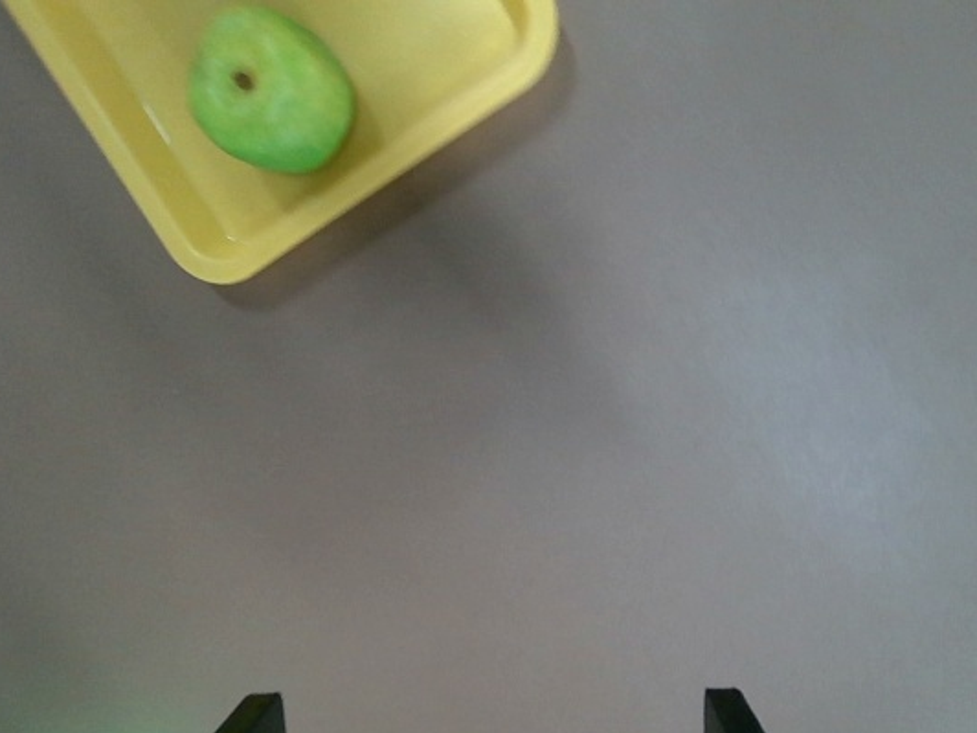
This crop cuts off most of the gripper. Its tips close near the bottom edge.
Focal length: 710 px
Am I, at my fingertips, closer than 0.6 metres to the yellow tray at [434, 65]?
Yes
Am I, at my fingertips, closer than 0.4 metres to the green fruit?
Yes
